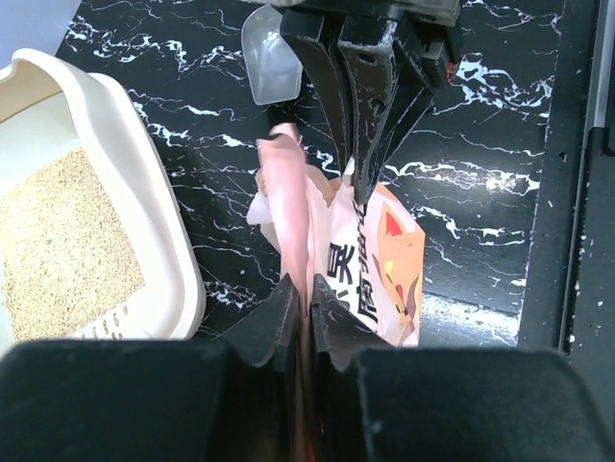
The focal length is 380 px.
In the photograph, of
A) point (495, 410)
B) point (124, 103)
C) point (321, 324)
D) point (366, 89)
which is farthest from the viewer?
point (124, 103)

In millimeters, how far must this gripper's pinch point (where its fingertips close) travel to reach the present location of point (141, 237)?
237

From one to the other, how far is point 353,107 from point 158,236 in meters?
0.229

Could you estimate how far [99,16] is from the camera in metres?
0.587

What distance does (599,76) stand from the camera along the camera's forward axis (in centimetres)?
40.8

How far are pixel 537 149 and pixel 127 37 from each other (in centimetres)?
58.5

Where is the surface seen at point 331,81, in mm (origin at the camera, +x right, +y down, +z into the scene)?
(11, -75, 183)

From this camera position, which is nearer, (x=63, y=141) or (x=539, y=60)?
(x=539, y=60)

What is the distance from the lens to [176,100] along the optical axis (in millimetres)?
511

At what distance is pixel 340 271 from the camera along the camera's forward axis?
0.211m

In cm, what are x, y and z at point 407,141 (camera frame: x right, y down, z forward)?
(11.4, -10.7, 43.1)

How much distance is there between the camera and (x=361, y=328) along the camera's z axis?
0.091 metres

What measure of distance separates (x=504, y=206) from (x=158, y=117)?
44.7 cm

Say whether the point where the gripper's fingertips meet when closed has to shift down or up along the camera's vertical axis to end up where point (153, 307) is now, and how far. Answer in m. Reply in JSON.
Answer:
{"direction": "down", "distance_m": 0.045}

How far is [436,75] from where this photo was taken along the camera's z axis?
7.49 inches

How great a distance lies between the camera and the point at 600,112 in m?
0.398

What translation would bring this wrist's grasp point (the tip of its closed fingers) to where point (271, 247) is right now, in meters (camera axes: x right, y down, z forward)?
(-0.041, -0.004, 0.278)

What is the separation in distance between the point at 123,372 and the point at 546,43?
1.794ft

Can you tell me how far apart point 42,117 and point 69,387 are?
550mm

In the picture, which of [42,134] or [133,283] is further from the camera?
[42,134]

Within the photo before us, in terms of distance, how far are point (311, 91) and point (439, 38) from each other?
318 mm

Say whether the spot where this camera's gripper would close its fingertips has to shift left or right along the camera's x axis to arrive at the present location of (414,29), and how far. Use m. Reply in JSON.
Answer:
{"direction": "right", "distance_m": 0.045}

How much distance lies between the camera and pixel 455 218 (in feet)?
1.301

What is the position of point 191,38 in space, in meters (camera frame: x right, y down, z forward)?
(-0.169, -0.282, 0.536)

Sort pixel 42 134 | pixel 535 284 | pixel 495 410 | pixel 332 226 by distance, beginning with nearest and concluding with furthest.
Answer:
pixel 495 410 → pixel 332 226 → pixel 535 284 → pixel 42 134

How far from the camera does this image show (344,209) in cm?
22.1

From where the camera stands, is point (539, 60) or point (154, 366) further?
point (539, 60)
